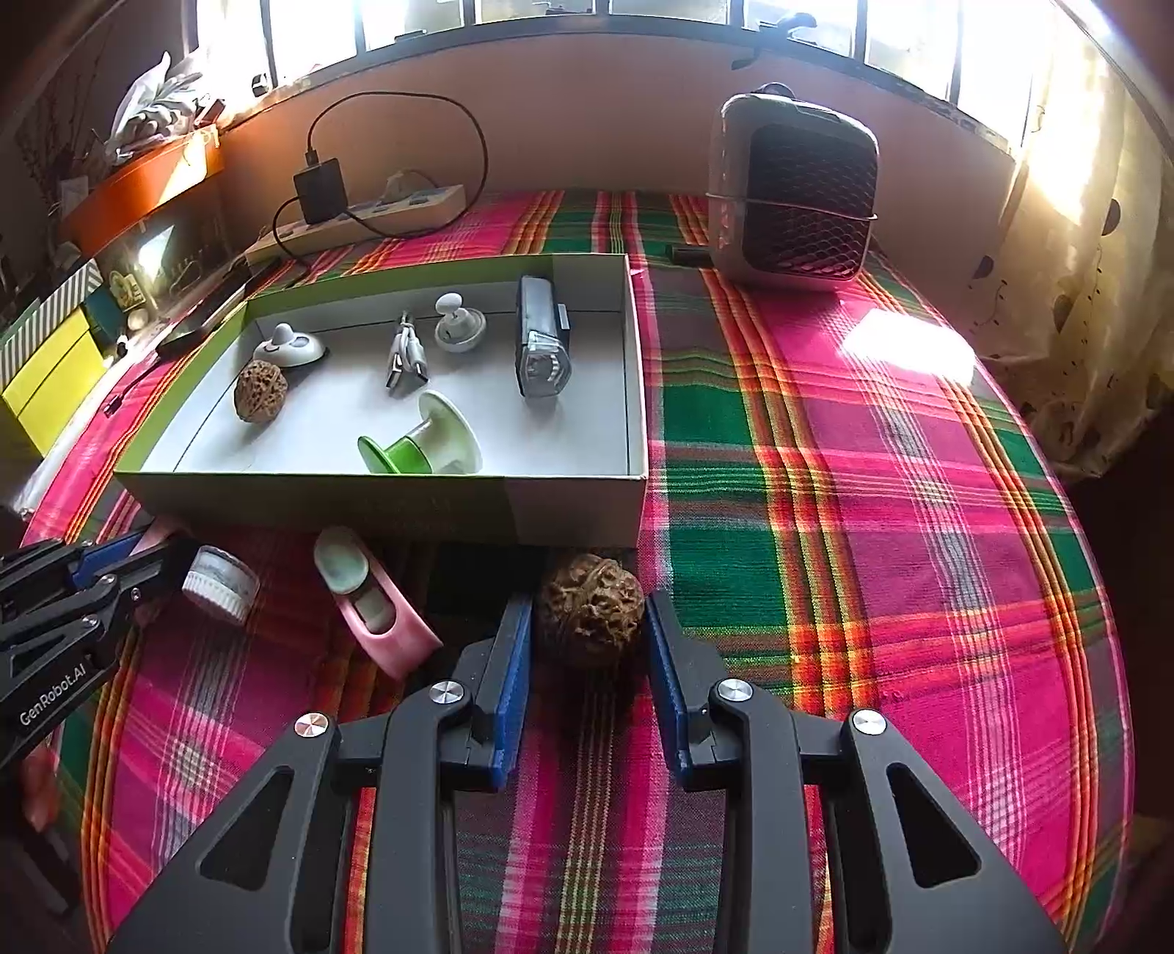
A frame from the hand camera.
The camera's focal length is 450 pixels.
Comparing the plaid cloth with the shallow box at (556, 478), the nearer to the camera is the shallow box.
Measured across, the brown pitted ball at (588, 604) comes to 1 inch.
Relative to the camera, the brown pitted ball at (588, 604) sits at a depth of 4 inches.
